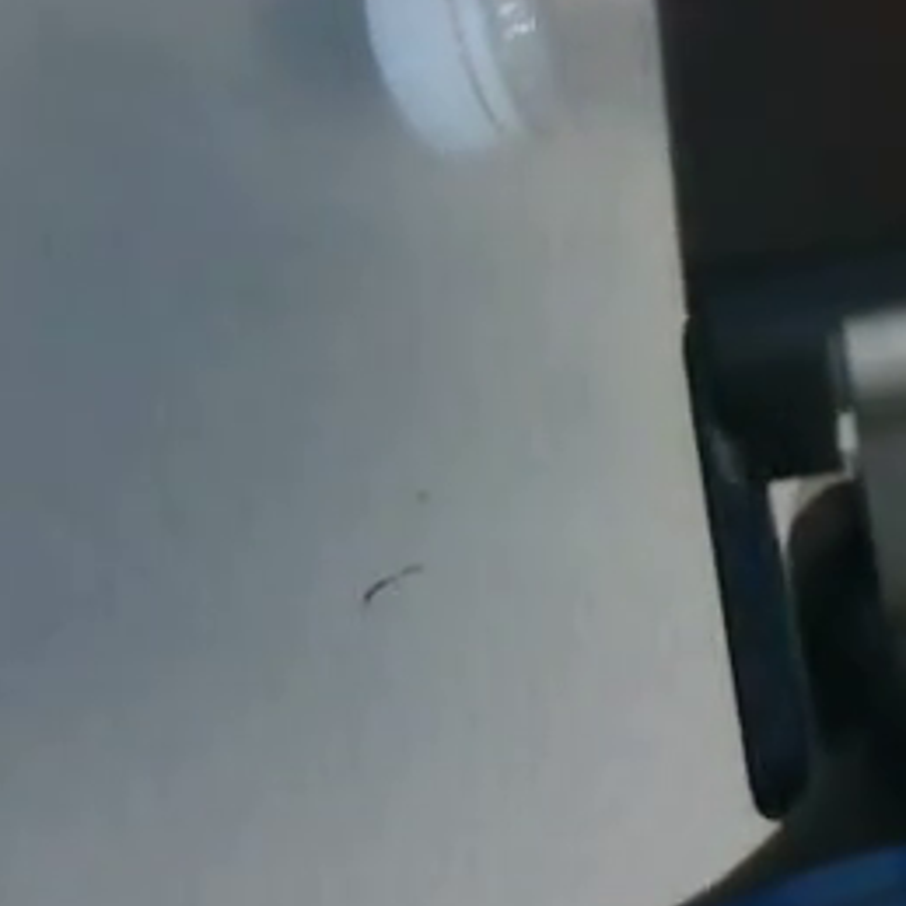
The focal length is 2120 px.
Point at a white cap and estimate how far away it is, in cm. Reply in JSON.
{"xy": [432, 29], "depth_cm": 31.5}
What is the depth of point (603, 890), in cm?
51.7
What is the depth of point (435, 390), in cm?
41.2
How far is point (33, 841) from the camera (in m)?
0.50
